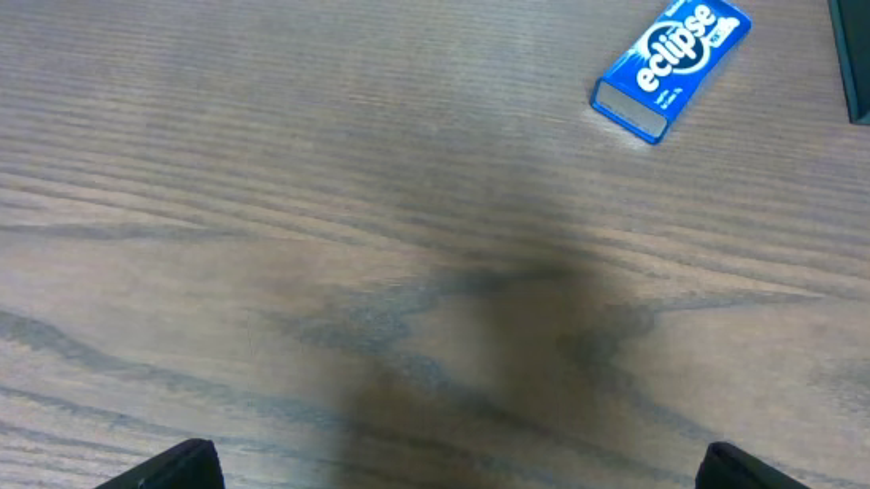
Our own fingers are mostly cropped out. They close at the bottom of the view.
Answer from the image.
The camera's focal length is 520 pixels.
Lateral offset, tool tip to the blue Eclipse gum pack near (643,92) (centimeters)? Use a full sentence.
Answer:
The TCP must translate sideways to align with the blue Eclipse gum pack near (643,92), by 8.3 cm to the right.
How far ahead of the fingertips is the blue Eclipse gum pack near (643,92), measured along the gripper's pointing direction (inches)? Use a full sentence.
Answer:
The approach-axis offset between the TCP and the blue Eclipse gum pack near (643,92) is 6.7 in.
